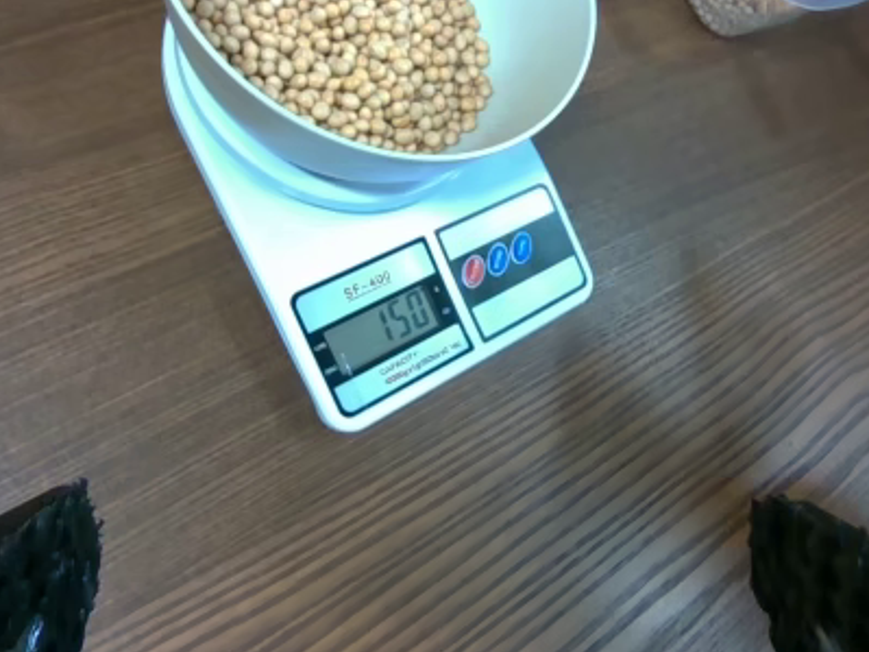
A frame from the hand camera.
Question: is the scale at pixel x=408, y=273 left of the jaws
Answer yes or no.
Answer: yes

Question: How much reach is still needed along the approach axis to get level with the scale?
Answer: 20.6 centimetres

